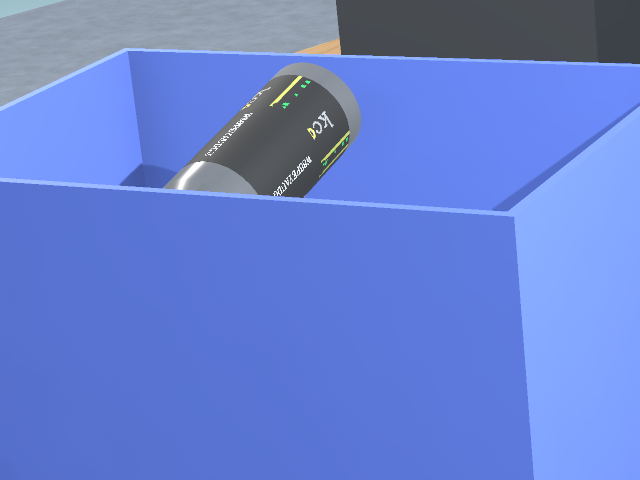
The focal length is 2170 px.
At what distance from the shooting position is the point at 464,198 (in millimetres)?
1286

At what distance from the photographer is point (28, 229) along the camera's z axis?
44.05 inches

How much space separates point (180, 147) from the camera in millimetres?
1372

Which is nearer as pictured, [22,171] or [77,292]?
[77,292]

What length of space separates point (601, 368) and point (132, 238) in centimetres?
24.5

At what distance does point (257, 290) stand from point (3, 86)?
15.562 ft

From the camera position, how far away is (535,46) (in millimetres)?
1444

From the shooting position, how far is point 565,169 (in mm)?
1040

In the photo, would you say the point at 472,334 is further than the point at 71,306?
No

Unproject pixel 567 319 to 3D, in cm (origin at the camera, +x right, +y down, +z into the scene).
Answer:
(12.0, 3.8, 104.6)

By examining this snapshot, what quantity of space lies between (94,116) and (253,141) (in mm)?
184

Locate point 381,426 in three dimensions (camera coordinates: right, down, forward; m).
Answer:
(0.030, 0.091, 1.054)

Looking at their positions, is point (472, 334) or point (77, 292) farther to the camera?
point (77, 292)

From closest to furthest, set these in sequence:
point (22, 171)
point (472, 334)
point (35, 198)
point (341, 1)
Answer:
1. point (472, 334)
2. point (35, 198)
3. point (22, 171)
4. point (341, 1)

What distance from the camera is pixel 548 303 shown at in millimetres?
1023

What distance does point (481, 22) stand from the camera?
146.3 cm

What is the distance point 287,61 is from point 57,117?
0.143 meters

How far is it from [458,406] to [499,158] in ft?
0.890

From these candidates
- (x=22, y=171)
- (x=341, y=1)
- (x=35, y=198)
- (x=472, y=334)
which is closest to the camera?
(x=472, y=334)

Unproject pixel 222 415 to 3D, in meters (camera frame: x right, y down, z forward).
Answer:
(-0.049, 0.089, 1.099)

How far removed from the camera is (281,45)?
5.839m

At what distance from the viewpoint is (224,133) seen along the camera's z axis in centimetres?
119.9

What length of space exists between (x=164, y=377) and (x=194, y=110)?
291 mm
